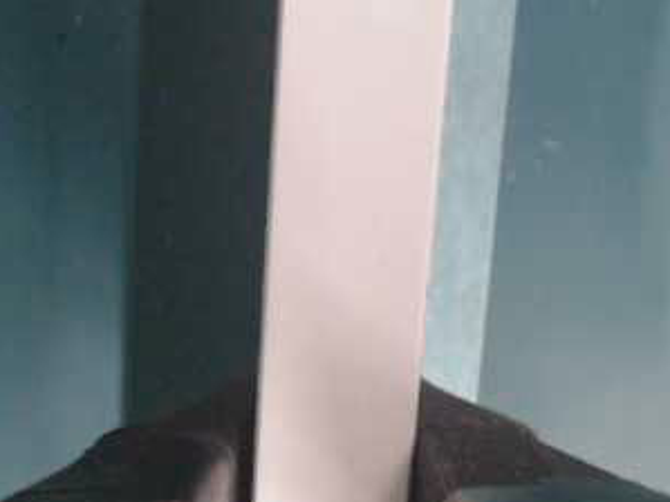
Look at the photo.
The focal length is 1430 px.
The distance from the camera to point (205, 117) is 0.169 meters.
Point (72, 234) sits 0.171 meters from the camera.
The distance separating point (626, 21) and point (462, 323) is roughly 0.040 meters.
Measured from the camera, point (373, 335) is 0.130 meters away.
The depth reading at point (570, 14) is 0.166 meters.
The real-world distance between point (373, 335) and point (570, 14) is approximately 0.055 meters.
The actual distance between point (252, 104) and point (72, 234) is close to 0.027 meters.
